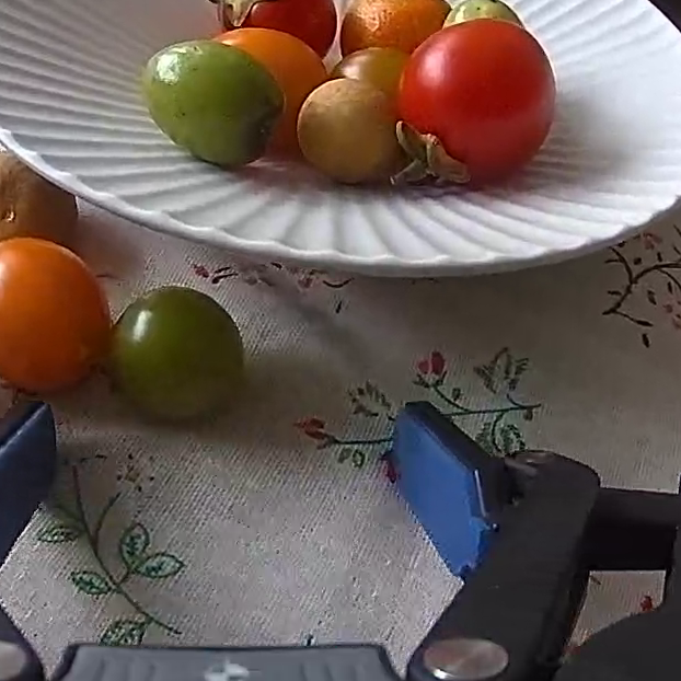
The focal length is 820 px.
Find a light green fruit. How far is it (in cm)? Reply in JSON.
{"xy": [215, 100], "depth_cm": 18.3}
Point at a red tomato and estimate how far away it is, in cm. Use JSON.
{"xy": [476, 100], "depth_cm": 17.5}
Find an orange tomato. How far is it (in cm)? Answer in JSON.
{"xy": [38, 327], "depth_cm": 15.5}
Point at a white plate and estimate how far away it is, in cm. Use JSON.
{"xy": [56, 31], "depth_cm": 22.0}
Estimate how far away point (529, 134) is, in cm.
17.9
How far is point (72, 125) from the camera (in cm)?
18.3
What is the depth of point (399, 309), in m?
0.186
